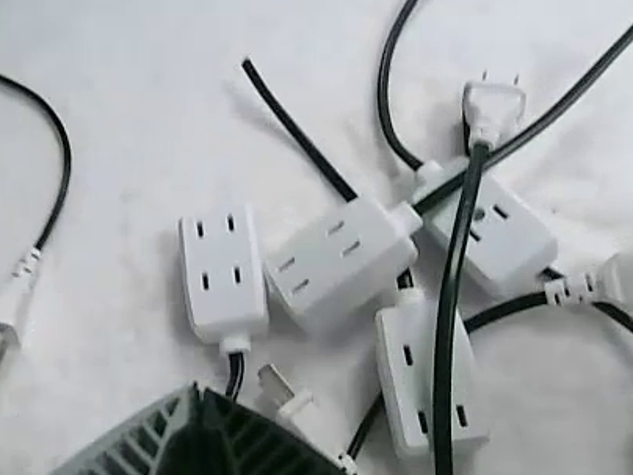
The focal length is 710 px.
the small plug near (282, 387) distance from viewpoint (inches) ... 9.2
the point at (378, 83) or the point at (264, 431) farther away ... point at (378, 83)
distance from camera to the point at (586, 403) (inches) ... 9.1
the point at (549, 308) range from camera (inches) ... 9.5
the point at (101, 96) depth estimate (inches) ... 11.1
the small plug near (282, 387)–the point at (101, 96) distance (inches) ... 5.5
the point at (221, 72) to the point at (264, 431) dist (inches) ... 7.9
